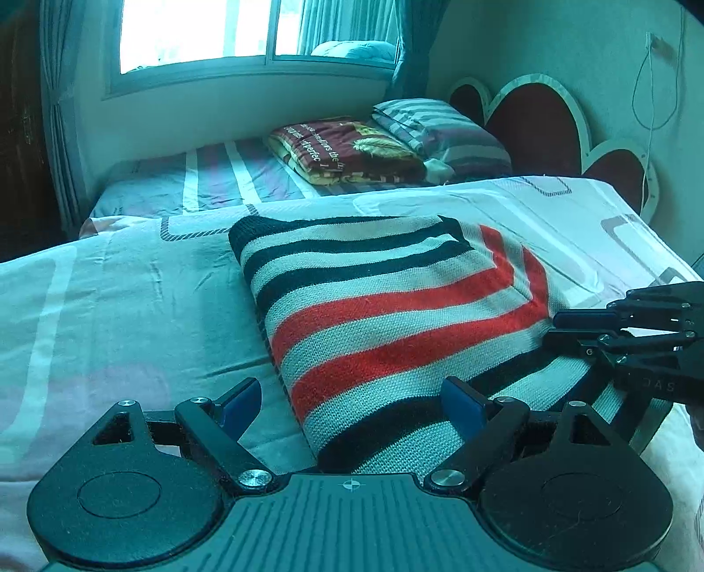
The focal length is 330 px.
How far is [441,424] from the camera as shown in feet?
0.451

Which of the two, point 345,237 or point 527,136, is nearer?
point 345,237

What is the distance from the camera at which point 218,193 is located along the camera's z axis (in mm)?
1008

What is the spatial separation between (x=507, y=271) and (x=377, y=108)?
169.3 cm

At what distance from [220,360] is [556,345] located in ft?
0.768

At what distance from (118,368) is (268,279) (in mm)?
123

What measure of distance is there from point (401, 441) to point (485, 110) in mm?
2054

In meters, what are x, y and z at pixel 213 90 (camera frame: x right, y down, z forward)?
(-0.681, -1.069, 1.264)

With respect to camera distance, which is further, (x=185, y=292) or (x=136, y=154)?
(x=136, y=154)

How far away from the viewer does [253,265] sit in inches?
8.56

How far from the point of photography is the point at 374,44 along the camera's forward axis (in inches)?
66.81

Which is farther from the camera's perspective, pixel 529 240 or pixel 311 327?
pixel 529 240

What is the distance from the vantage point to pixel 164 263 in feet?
0.845

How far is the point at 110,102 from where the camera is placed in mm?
1008

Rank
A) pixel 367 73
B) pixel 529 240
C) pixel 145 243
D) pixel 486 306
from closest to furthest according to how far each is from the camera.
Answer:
pixel 486 306 < pixel 145 243 < pixel 529 240 < pixel 367 73

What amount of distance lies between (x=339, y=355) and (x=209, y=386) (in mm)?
89

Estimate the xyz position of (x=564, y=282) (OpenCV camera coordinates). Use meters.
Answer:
(0.240, -0.028, 0.318)

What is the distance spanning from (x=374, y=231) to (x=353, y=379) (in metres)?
0.146

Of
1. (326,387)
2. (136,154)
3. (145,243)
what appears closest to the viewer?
(326,387)

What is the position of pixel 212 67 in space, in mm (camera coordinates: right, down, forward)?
(-679, -1169, 1191)

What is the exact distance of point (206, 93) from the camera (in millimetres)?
1256

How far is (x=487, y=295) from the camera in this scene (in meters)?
0.222

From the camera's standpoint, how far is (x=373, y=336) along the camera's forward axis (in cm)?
16.9
